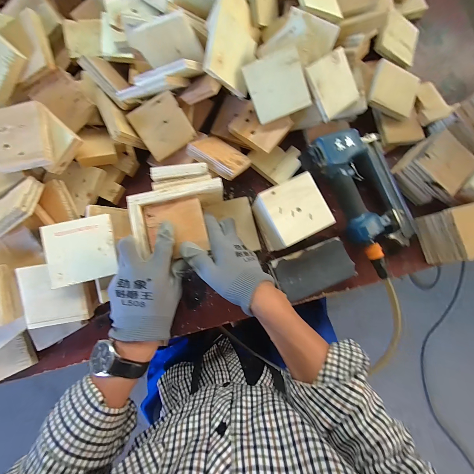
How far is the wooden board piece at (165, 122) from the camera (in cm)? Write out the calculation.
Opposite edges: (145, 101), (177, 151)
Physical size ≈ 10.0 cm
Size in pixels = √((177 - 145)² + (151 - 101)²) = 59 px
Focal length ≈ 230 px
Depth = focal length · physical size / size in pixels = 230 · 10.0 / 59 = 39.0 cm
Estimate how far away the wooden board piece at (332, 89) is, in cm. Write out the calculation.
Opposite edges: (322, 57), (343, 111)
Physical size ≈ 10.2 cm
Size in pixels = √((343 - 322)² + (111 - 57)²) = 58 px
Depth = focal length · physical size / size in pixels = 230 · 10.2 / 58 = 40.4 cm
